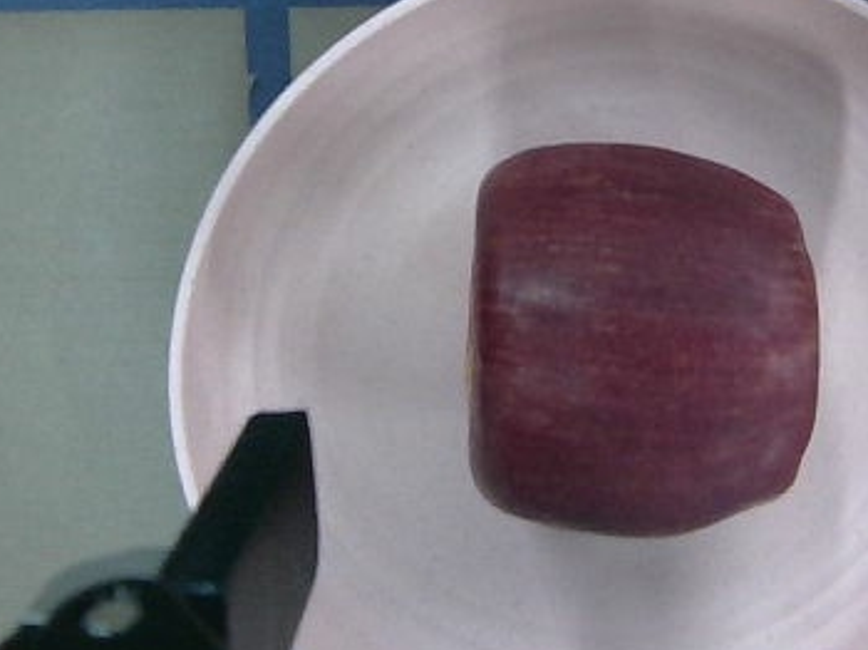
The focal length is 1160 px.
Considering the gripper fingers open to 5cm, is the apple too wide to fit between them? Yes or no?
Yes
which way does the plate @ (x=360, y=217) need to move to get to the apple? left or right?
Right
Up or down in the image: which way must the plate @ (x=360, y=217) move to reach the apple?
Down
